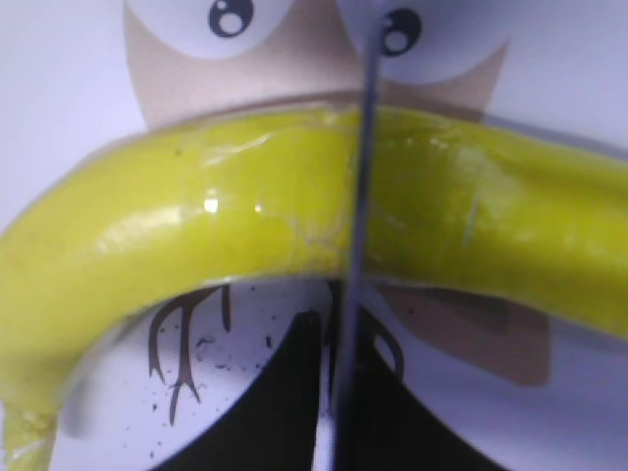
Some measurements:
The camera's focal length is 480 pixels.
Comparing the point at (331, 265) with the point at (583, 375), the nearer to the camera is the point at (331, 265).
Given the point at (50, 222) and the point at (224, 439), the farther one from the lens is the point at (50, 222).
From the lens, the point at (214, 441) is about 7 centimetres away.
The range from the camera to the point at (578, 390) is 12 centimetres.
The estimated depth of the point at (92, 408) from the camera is 13 centimetres.
